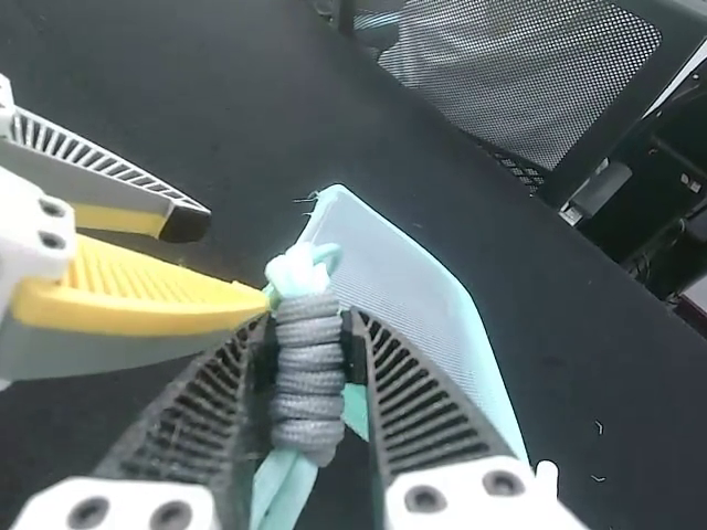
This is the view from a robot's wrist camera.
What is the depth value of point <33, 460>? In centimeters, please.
22.1
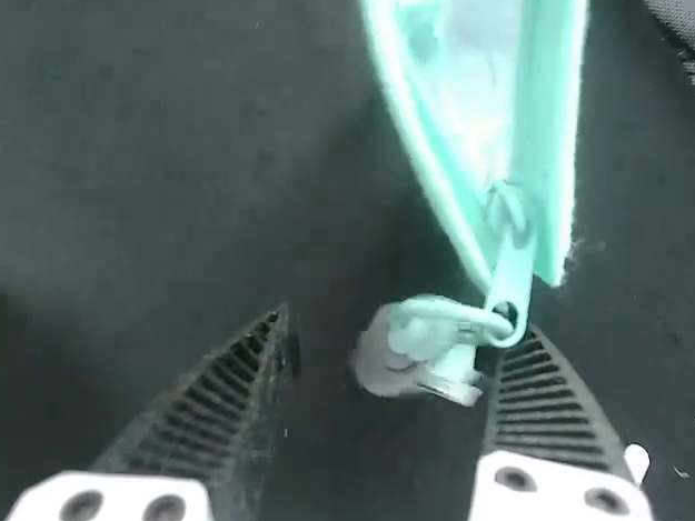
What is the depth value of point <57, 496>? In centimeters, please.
7.2
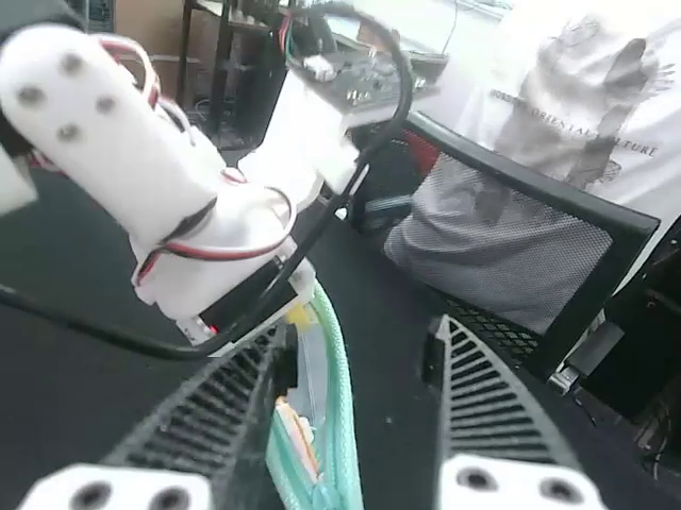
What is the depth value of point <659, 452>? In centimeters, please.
138.2
